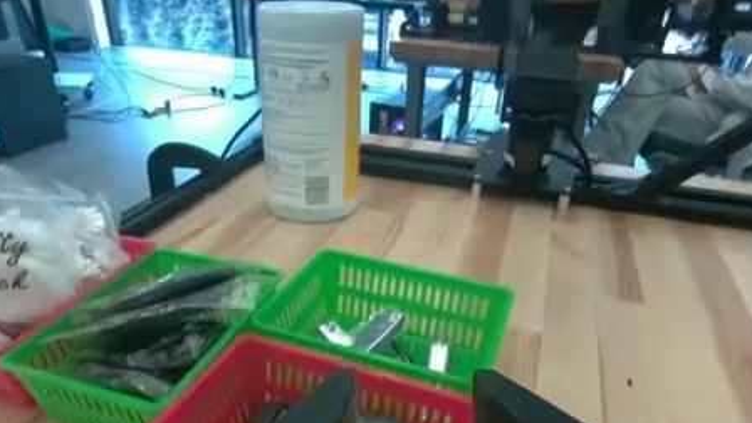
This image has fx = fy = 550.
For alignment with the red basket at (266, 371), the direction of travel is left.
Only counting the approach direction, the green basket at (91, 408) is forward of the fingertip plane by 0.17 m.
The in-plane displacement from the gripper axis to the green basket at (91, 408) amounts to 0.17 m to the left and 0.11 m down.
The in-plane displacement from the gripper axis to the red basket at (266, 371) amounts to 0.08 m to the left and 0.10 m down.
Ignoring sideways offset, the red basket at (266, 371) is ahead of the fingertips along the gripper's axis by 0.20 m.
